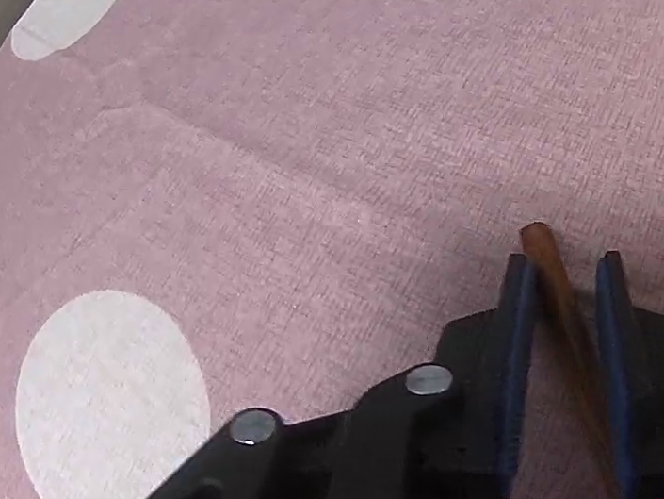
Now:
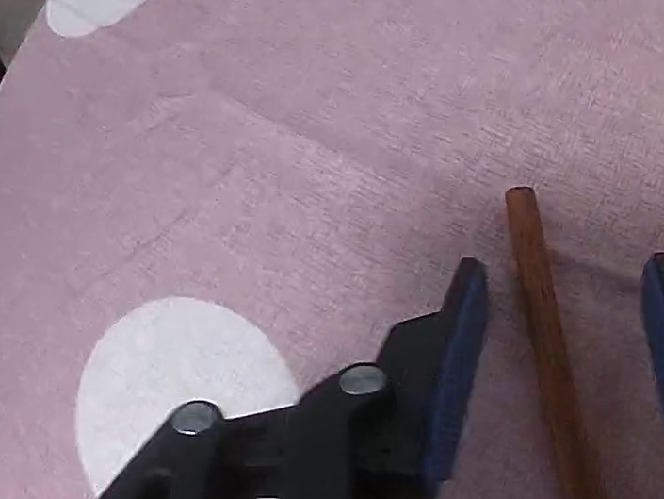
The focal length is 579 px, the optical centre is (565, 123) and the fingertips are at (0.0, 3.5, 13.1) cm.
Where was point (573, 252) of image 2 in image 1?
[463, 240]
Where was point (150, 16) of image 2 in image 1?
[100, 37]
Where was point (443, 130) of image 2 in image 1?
[347, 129]
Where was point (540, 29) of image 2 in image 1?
[449, 30]
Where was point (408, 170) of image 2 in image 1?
[312, 166]
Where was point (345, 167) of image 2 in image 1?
[255, 165]
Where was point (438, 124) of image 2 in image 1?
[344, 123]
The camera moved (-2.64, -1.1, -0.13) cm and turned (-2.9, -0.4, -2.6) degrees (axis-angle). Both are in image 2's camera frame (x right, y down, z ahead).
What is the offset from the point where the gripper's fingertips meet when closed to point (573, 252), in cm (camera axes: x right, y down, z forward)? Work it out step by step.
Same point in image 1: (463, 240)
Lens distortion: small
Without the rotation = (463, 240) rotated by (2.9, 0.4, 2.6) degrees = (464, 205)
Parallax in x = 464 - 573 = -109 px
Pixels from centre = 464 - 565 = -101 px
Depth = (focal length · move right - pixels from centre · move ahead) / parallax = (579 · (-2.64) - (-101) · (-0.13)) / (-109) = (-1528.56 - 13.13) / (-109) = -1541.69 / (-109) = 14.1 cm
Right of the camera = (x - centre x) · depth / focal length = (573 - 565) · 14.1 / 579 = 0.2 cm
Down from the camera = (y - centre y) · depth / focal length = (252 - 123) · 14.1 / 579 = 3.1 cm
Offset = (right, down, depth) - fingertips = (0.2, 3.1, 14.1) - (0.0, 3.5, 13.1) = (0.2, -0.4, 1.0) cm
If I closed now, would that point be between the fingertips? maybe
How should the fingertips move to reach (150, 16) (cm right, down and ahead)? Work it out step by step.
Same point in image 1: (100, 37)
Lens distortion: too large to triangulate
Estimated depth ≈ 17.3 cm
Right of the camera ≈ -15.5 cm
Down from the camera ≈ -4.0 cm
Offset = (right, down, depth) - fingertips = (-15.5, -4.0, 17.3) - (0.0, 3.5, 13.1) = (-15.5, -7.5, 4.2) cm
If I closed now, would that point be between the fingertips? no
